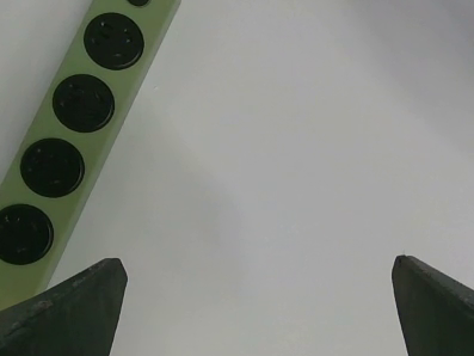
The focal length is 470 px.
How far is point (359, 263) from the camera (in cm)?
36.9
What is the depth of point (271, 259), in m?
0.35
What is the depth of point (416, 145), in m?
0.38
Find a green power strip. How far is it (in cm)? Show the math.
Location: (17, 246)
Edge pixels: (35, 115), (109, 151)
Apparent span = √((109 - 35)² + (151 - 115)²) = 82 px
True span ≈ 4.9 cm
Depth = focal length · true span / apparent span = 470 · 4.9 / 82 = 28.1 cm
